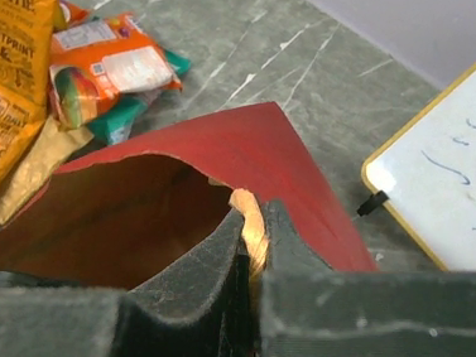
If the robot was trying to centre the orange packet at (104,61), did its aim overshoot to the left?
=> No.
Should someone behind the camera, looking the same way, grab the orange packet at (104,61) with their right or left hand if they want to reach across their body?
=> Right.
